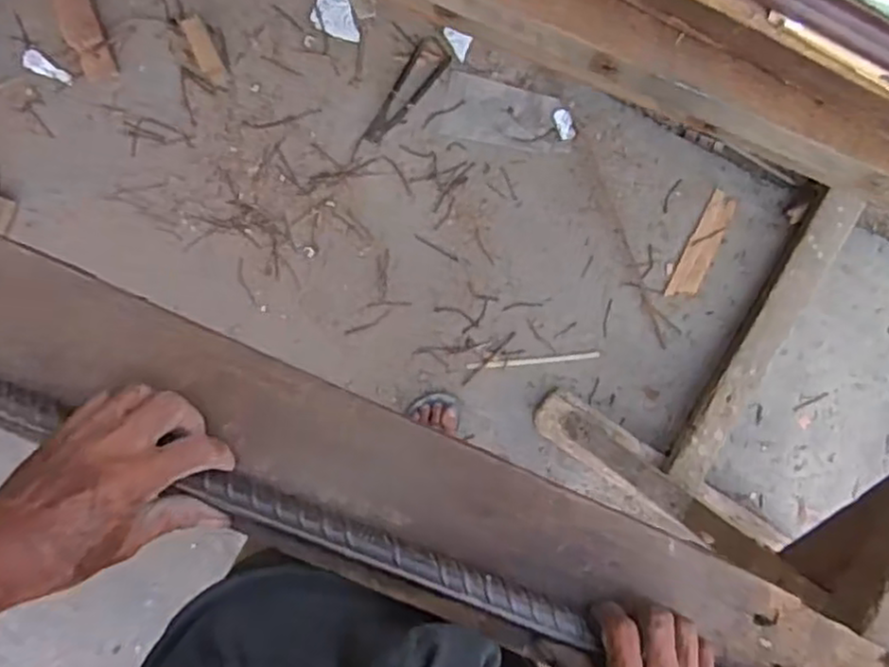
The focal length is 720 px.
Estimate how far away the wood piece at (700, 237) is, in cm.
139.1
